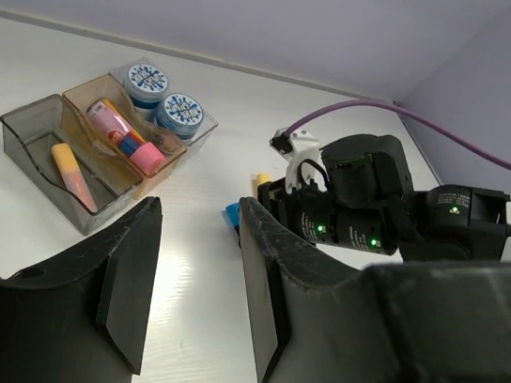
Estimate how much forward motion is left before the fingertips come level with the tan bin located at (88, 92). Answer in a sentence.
Along where the gripper points, the separation between its tips and the tan bin located at (88, 92) is 0.306 m.
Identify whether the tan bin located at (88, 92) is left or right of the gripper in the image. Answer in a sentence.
From the hand's current position, the tan bin located at (88, 92) is to the left.
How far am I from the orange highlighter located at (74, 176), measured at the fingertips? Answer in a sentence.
The distance separating the orange highlighter located at (74, 176) from the fingertips is 0.347 m.
